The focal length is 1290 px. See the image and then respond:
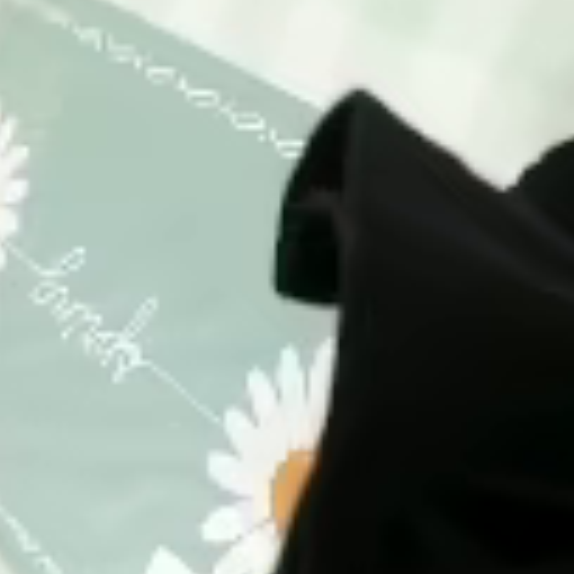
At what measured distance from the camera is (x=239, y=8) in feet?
1.899

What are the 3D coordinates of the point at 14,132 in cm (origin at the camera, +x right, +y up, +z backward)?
(-14.7, 8.3, -70.0)

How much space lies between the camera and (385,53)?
50.7 cm

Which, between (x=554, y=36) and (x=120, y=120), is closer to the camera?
(x=554, y=36)

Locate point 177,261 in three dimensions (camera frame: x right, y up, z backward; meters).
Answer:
(-0.049, 0.011, -0.578)

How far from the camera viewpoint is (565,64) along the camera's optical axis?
443mm

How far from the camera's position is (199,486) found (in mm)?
540

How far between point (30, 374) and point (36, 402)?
17mm

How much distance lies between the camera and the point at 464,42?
18.85 inches

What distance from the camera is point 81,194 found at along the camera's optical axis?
2.113 feet

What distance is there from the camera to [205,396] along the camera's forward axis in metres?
0.547

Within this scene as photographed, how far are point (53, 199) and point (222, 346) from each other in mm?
164

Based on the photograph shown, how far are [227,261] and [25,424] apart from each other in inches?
6.40

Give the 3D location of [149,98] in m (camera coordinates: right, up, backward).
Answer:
(-0.065, 0.089, -0.616)

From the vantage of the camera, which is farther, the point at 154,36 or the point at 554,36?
the point at 154,36

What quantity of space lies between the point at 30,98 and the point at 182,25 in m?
0.125

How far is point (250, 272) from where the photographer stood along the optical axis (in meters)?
0.541

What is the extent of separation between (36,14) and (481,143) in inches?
12.94

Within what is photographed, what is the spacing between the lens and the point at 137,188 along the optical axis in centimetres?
60.9

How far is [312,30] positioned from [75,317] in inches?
7.39
